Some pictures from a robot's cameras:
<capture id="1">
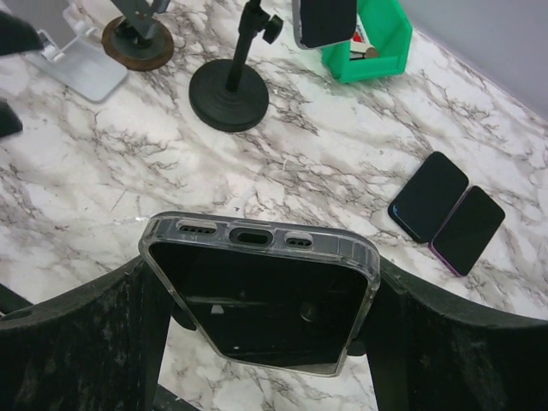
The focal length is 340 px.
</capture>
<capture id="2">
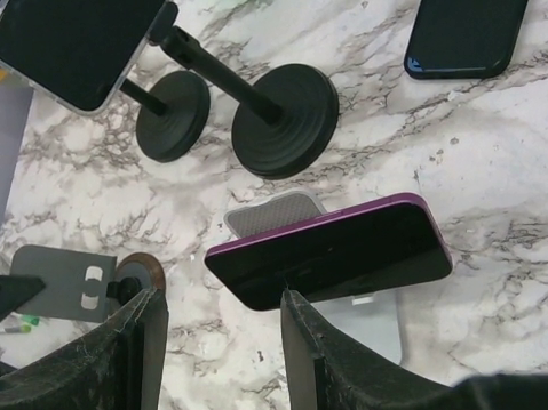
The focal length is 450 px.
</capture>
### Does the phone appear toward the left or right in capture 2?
Right

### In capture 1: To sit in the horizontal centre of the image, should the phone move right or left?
Left

